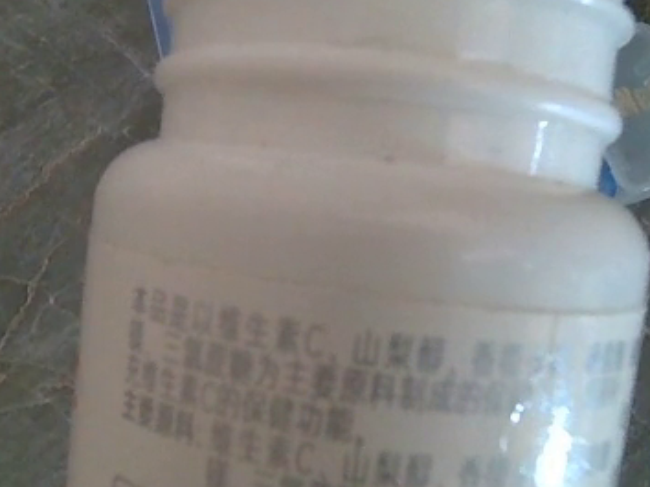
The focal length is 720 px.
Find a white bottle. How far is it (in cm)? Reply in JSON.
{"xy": [360, 348], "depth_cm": 5.0}
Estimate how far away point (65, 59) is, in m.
0.173
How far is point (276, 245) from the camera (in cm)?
5.1
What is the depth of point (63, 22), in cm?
17.6
